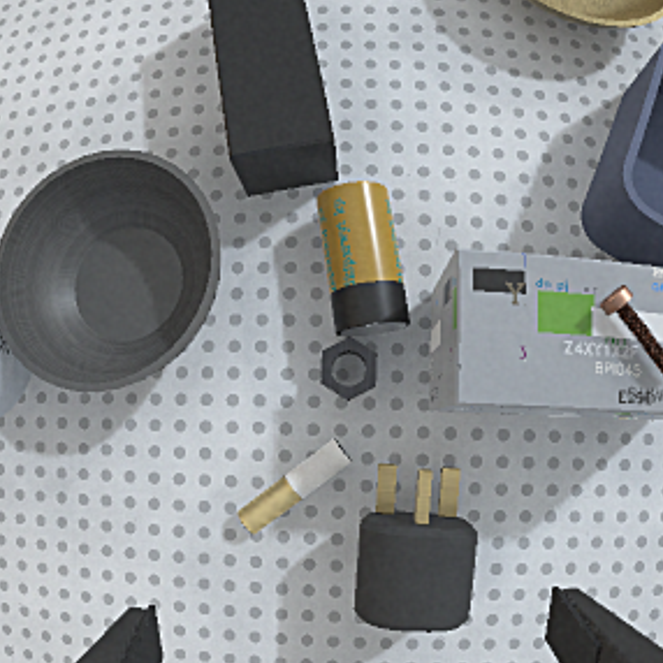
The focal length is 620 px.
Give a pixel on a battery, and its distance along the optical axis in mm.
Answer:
(293, 487), 207 mm

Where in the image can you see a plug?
(416, 557)

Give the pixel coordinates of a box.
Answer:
(571, 341)

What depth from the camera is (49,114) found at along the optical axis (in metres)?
0.247

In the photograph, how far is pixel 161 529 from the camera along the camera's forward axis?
217 mm

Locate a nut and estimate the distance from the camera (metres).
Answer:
(334, 355), 0.214 metres

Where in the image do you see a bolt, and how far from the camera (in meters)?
(640, 330), 0.154 meters

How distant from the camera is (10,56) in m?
0.254

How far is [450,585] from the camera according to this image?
0.173 meters

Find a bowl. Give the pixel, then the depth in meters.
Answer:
(107,270), 0.229 meters

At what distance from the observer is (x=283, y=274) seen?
9.05 inches

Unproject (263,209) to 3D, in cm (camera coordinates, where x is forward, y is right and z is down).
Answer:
(23.4, -2.6, -4.7)

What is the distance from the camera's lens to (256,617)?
211 millimetres

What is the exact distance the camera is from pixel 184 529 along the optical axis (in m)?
0.217

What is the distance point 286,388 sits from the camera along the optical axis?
0.223 metres

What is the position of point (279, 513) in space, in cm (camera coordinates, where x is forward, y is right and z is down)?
(20.9, -1.8, 6.4)
